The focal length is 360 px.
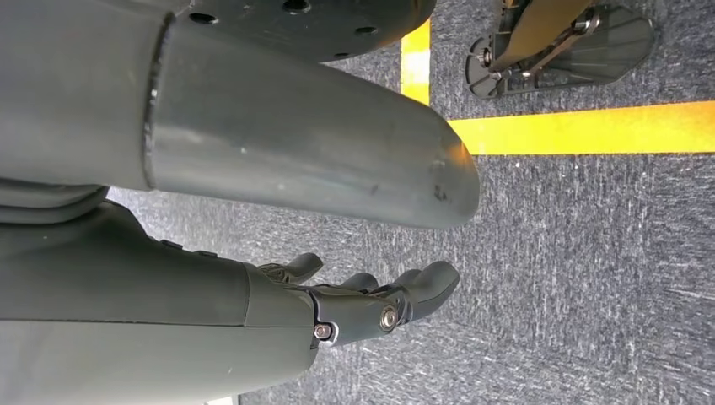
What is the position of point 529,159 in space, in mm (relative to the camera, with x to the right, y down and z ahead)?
(273, -76, 569)

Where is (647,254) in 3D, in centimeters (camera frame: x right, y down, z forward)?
(39.2, 6.3, 48.3)

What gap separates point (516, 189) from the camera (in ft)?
1.918

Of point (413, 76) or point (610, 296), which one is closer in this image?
point (610, 296)

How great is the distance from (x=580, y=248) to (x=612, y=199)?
0.082 m

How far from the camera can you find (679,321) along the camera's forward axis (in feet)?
1.534

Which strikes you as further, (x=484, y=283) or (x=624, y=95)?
(x=484, y=283)

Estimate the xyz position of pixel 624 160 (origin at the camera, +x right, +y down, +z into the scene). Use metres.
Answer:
(0.366, -0.064, 0.491)

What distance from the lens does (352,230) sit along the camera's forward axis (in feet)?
2.616

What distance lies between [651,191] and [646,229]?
0.051 metres

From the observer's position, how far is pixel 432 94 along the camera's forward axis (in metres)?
0.663

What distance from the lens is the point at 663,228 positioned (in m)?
0.471

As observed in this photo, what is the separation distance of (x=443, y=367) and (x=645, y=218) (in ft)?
1.377

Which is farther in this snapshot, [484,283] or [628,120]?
[484,283]

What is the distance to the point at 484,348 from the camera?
63.8 centimetres

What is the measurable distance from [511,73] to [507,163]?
0.453ft

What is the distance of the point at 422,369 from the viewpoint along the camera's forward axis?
72.2cm

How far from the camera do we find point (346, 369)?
2.802 feet

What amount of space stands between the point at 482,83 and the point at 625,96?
0.195 metres

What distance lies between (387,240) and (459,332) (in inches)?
8.66

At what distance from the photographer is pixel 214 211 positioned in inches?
46.81
